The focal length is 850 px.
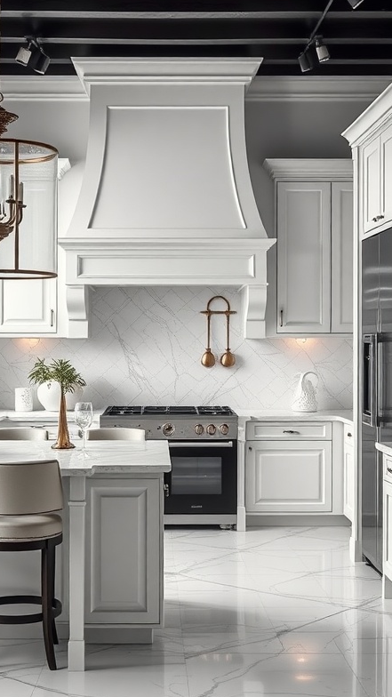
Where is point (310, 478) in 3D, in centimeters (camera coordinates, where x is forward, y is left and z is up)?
(626, -84, -95)

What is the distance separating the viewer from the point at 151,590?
12.2 feet

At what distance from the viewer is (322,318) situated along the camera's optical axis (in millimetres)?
6430

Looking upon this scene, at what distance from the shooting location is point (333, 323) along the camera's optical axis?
6428 millimetres

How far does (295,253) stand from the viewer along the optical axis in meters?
6.42

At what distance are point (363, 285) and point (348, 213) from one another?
124 centimetres

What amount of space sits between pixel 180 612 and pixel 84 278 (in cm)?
257

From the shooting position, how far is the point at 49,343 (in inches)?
263

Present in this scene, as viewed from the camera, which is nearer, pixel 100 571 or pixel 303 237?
pixel 100 571

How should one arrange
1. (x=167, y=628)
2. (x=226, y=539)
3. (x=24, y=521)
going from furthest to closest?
(x=226, y=539) > (x=167, y=628) > (x=24, y=521)

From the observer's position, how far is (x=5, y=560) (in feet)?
12.5

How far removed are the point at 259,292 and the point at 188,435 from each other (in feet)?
3.78

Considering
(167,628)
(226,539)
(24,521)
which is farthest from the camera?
(226,539)

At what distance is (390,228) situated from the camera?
466 centimetres

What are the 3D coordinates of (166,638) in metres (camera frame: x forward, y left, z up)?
(3.91, 0.13, -1.33)

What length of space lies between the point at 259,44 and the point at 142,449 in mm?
3172

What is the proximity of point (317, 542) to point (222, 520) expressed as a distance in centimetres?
72

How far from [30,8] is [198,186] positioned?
1664 mm

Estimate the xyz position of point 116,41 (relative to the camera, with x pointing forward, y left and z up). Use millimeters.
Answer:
(5601, 525, 2015)

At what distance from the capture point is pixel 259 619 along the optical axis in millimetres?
4198

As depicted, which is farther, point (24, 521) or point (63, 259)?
point (63, 259)

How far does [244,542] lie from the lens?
231 inches
